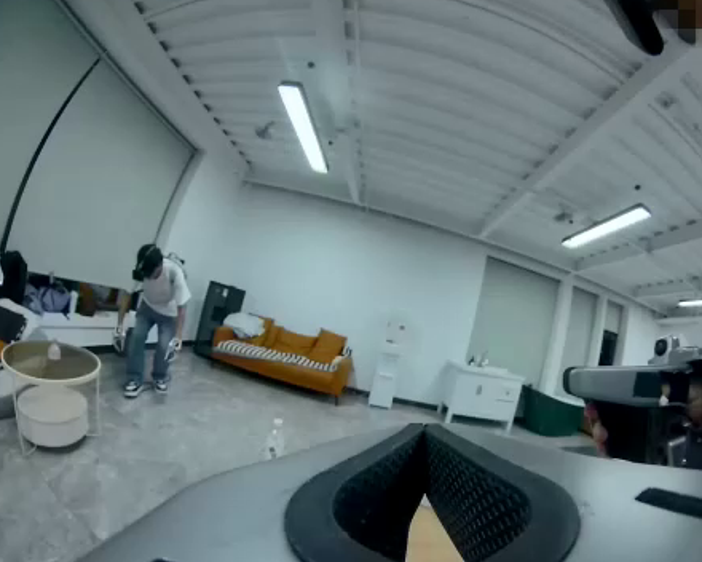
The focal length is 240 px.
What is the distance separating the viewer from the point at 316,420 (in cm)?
218.9

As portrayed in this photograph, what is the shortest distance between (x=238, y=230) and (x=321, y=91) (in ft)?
8.482

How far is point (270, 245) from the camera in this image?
12.550 feet

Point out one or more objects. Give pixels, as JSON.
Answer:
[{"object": "person", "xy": [150, 320]}]

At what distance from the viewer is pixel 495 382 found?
257.2cm

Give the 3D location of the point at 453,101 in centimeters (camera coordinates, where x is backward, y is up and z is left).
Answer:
(-161.7, 148.2, -73.1)

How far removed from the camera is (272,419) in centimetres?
202.3

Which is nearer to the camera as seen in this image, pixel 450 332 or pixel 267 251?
pixel 450 332

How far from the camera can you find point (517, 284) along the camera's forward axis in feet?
10.901

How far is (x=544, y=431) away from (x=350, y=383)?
2.854m

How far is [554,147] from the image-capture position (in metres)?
1.487

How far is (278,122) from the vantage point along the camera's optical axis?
8.617 ft

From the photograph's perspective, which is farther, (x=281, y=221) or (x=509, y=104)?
(x=281, y=221)

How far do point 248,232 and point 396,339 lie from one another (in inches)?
111.63

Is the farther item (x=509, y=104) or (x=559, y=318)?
(x=559, y=318)

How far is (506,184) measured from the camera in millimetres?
2253

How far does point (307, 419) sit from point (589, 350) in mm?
4814

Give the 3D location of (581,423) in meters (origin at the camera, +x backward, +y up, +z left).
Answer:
(-2.159, -2.142, -3.339)
